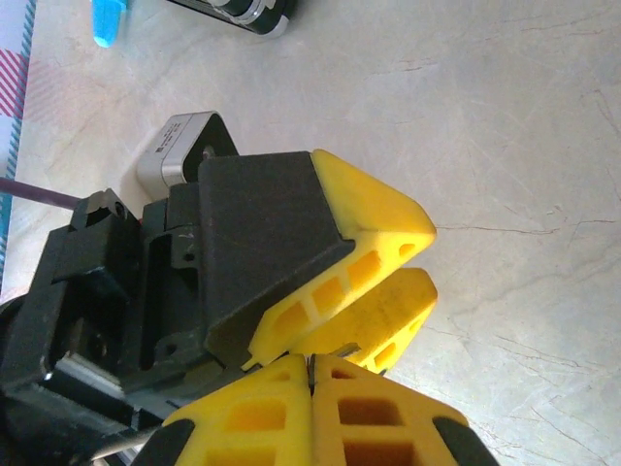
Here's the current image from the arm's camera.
The estimated depth of point (x=339, y=123) from the camera is 220 millimetres.
From where the picture was taken, point (x=113, y=445) is about 106 millimetres away.
The distance between the lens and point (x=98, y=69) is 379 millimetres.
Along the camera's viewing axis, point (x=172, y=156) is 154 millimetres out.
By my estimate, point (x=497, y=43) is 173 millimetres from the camera.
Of point (x=370, y=245) and point (x=188, y=70), the one in front from the camera's view is point (x=370, y=245).
